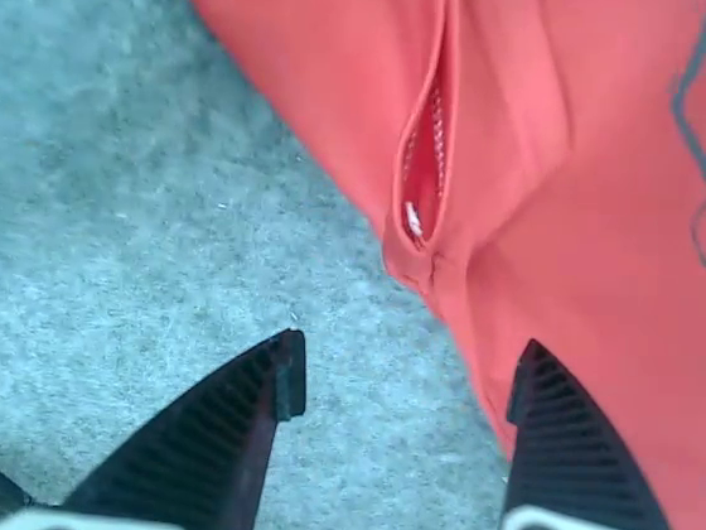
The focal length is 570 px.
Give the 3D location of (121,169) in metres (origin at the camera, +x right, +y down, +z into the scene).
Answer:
(-0.073, -0.030, 0.178)

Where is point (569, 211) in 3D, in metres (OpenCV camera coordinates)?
(0.069, -0.017, 0.181)

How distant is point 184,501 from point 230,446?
0.014 meters

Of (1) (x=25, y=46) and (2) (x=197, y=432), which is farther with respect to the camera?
(1) (x=25, y=46)

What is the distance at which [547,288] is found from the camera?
0.196 metres

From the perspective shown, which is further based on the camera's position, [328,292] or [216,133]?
[328,292]

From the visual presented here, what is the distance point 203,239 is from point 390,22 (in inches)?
3.63

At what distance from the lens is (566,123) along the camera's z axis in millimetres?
165

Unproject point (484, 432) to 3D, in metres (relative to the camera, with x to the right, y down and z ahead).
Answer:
(0.053, 0.067, 0.231)

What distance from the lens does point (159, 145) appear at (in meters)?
0.174

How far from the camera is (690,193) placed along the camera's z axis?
0.583 feet

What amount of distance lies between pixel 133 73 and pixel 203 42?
2.3cm

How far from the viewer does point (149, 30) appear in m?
0.157

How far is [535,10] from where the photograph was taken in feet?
0.490

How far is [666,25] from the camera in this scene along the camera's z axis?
0.507 feet

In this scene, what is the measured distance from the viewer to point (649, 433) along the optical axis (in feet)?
0.750

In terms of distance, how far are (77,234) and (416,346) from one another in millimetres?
124

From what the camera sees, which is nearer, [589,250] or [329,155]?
[329,155]

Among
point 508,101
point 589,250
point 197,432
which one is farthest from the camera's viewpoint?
point 589,250

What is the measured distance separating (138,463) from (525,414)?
6.5cm

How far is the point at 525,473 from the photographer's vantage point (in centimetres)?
8.9

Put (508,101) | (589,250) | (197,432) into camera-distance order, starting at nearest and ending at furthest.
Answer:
1. (197,432)
2. (508,101)
3. (589,250)
